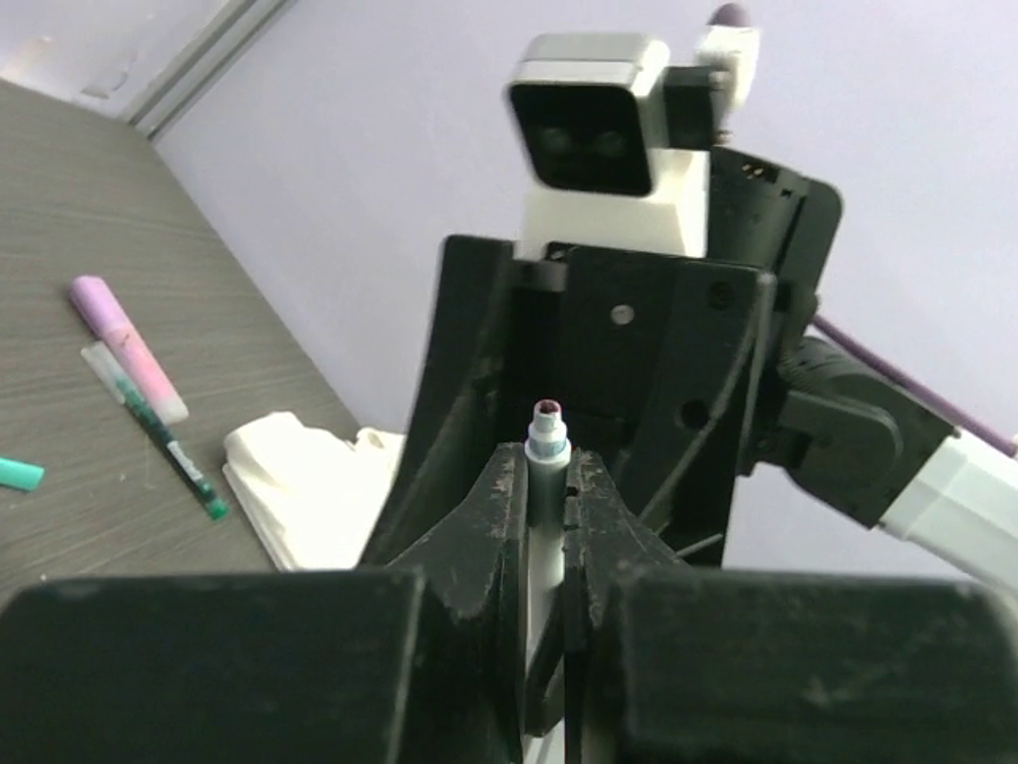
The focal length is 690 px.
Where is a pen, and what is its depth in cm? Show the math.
Location: (97, 357)
Endpoints: (90, 346), (223, 516)
Size in the image = sqrt((223 - 90)^2 + (516 - 346)^2) = 216 px
Physical size: about 14.2 cm
Distance = focal length * physical size / size in the image = 690 * 14.2 / 216 = 45.4 cm
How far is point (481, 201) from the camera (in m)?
0.688
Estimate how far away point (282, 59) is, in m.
0.706
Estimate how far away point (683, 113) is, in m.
0.193
